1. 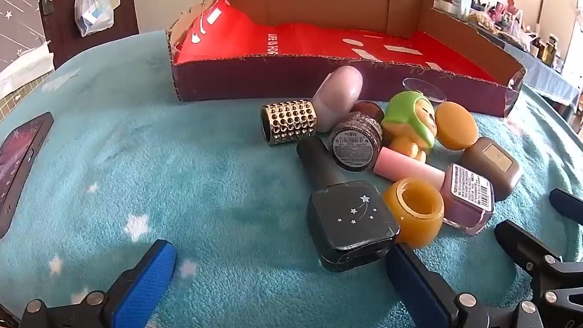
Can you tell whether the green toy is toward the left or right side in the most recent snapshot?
Right.
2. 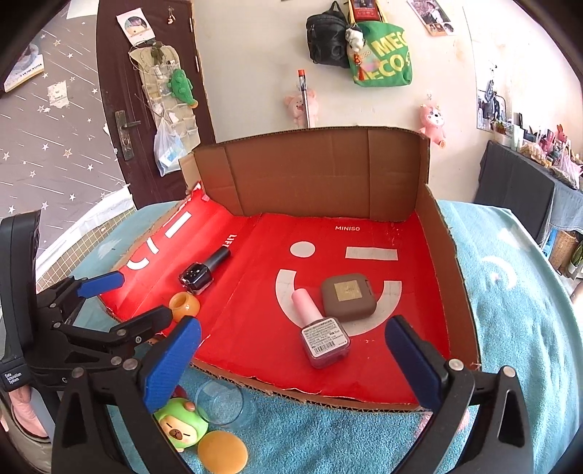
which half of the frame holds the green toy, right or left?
Left.
